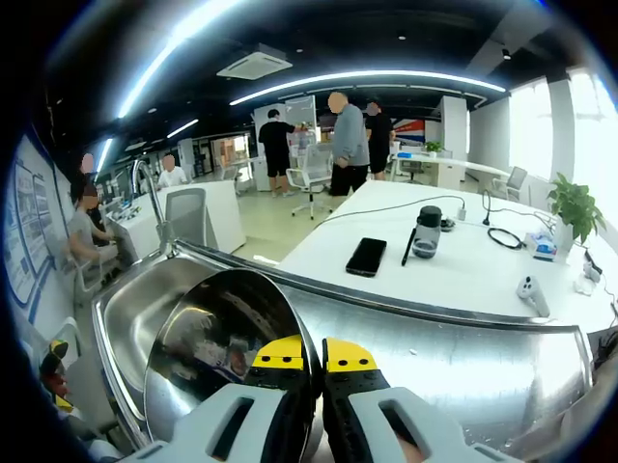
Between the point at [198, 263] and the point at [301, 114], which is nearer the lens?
The point at [198, 263].
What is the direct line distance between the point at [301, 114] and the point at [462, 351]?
Around 4.633 m.
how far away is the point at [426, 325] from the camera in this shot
Around 0.262 m.
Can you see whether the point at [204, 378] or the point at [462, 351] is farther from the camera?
The point at [462, 351].
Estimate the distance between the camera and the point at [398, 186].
Around 1.142 m.
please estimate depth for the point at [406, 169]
Around 3.992 m.
